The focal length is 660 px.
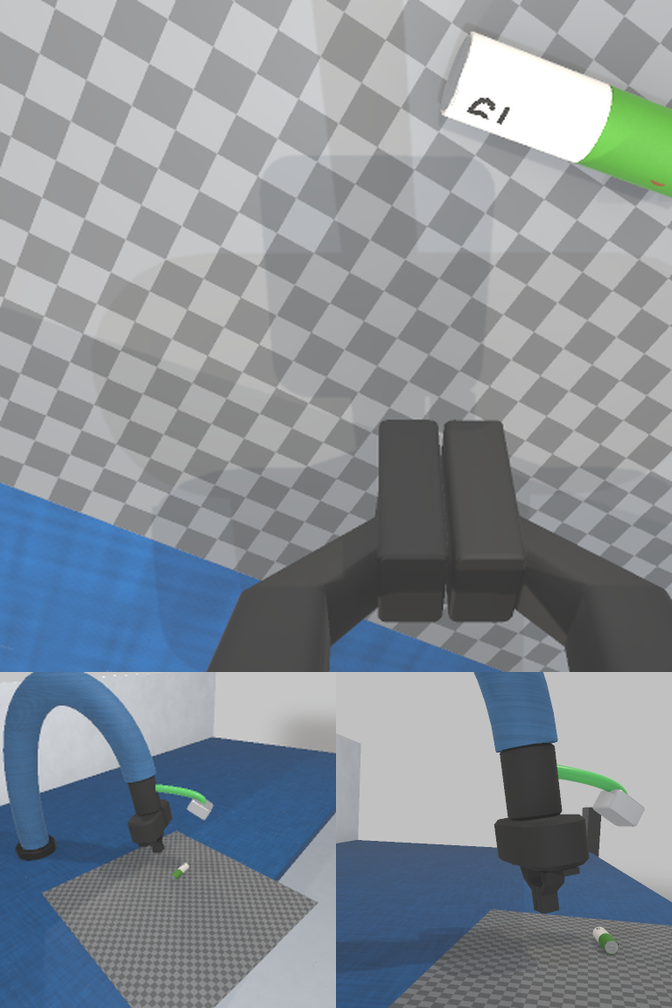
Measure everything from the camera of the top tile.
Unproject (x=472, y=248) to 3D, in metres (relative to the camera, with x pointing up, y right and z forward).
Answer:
(0.018, 0.028, 0.135)

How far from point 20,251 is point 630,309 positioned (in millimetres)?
129

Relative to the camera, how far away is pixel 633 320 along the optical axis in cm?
14.2

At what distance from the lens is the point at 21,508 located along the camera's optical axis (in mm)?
177

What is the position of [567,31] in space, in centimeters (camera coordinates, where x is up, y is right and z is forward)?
(5.5, 4.1, 11.4)

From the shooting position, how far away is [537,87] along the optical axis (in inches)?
4.18

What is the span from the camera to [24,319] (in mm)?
149

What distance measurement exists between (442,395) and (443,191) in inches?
1.93

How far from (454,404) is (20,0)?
116 mm

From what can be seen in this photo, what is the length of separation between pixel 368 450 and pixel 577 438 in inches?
2.04

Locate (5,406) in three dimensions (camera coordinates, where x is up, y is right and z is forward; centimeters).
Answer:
(-1.6, -7.6, 16.1)

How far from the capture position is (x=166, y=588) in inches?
7.51

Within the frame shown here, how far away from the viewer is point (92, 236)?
0.138 meters

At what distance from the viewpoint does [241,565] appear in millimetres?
184

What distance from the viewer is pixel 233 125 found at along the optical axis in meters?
0.126

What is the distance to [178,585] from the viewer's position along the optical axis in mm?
190
